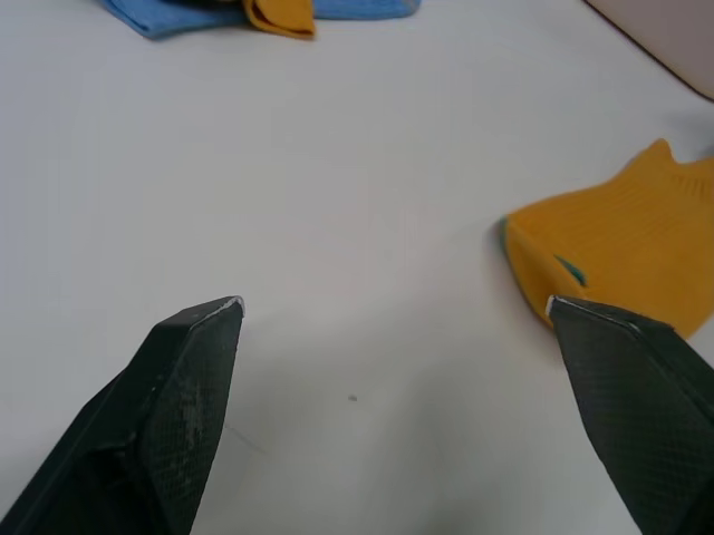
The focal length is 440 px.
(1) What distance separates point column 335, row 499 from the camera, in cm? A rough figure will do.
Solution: 11 cm
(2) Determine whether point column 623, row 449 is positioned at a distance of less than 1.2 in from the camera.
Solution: no
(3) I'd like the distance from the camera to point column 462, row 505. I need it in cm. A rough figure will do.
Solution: 11 cm
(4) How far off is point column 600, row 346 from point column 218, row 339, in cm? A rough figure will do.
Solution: 7 cm
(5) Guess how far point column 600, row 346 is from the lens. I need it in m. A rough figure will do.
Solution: 0.08 m
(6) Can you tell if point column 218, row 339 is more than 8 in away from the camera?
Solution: no
